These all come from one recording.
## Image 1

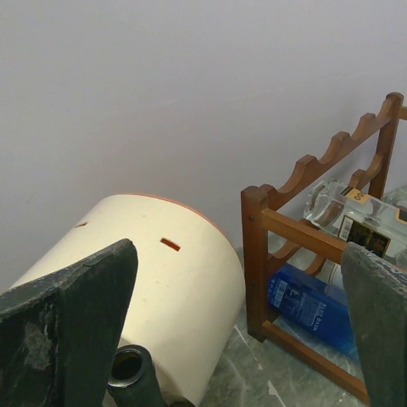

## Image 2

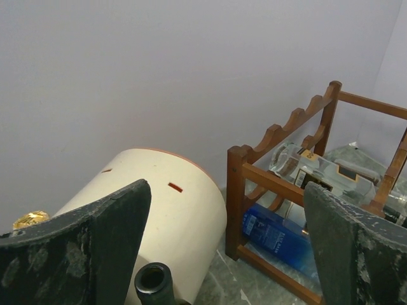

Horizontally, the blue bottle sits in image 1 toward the right.
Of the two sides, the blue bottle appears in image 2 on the right.
